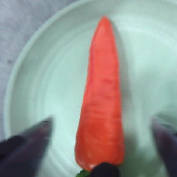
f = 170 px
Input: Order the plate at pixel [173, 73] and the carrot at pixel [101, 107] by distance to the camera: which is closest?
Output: the carrot
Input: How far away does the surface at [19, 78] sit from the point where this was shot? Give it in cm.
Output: 19.5cm
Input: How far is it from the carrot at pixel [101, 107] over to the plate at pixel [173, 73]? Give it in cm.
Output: 7.6cm
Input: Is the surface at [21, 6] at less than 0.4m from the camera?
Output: yes
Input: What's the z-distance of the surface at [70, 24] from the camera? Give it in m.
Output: 0.195m
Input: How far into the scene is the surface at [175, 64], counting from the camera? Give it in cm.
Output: 14.7cm
